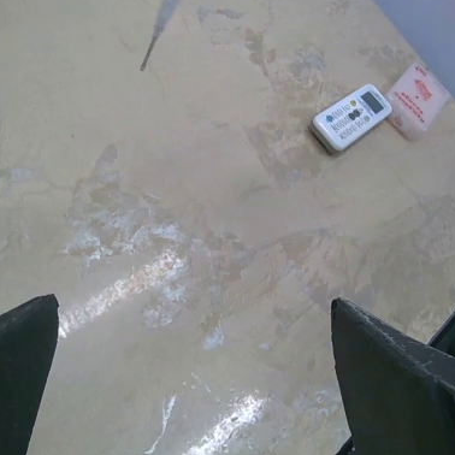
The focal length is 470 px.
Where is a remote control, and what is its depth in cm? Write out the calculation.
Position in the image: (343, 123)
Endpoints: (339, 101), (364, 133)
Span in the image = √((364 − 339)² + (133 − 101)²) = 41 px
Physical span ≈ 4.9 cm
Distance = focal length × physical span / span in the image = 470 × 4.9 / 41 = 56.2 cm
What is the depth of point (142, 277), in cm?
39.3
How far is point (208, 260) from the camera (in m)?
0.425
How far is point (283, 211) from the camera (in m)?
0.483
